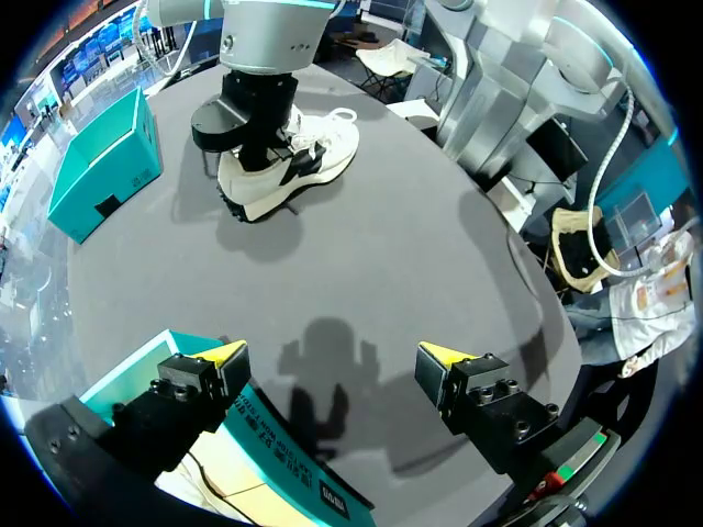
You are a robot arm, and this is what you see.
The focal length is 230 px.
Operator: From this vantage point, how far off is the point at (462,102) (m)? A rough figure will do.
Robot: ~0.60 metres
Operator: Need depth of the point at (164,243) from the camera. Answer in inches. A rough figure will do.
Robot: ~13 inches
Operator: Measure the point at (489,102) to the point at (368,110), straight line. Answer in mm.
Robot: ~402 millimetres
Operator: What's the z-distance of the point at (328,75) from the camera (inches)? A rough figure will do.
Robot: ~24 inches
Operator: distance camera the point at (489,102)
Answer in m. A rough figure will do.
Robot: ~0.49 metres
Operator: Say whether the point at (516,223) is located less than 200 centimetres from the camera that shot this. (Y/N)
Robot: Y
